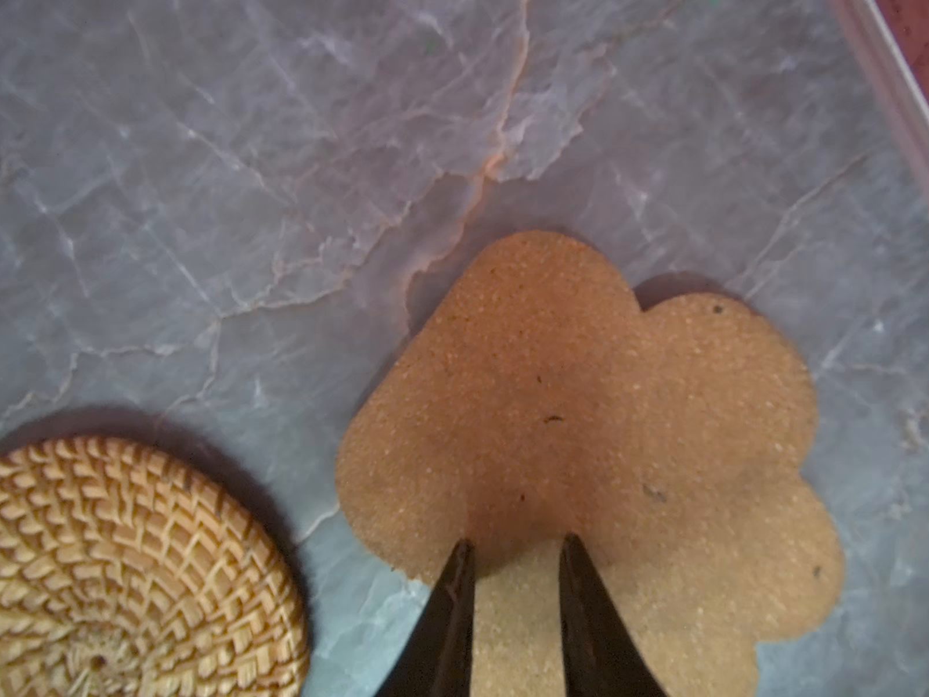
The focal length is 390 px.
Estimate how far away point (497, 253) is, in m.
0.100
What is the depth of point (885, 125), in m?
0.104
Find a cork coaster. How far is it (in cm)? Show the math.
Position in the image: (563, 412)
Edge pixels: (409, 346), (792, 637)
Size in pixels = √((792 − 409)² + (637 − 346)²) = 481 px
Real size ≈ 12.1 cm
Depth = focal length × real size ÷ size in pixels = 390 × 12.1 ÷ 481 = 9.8 cm
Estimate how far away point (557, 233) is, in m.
0.104
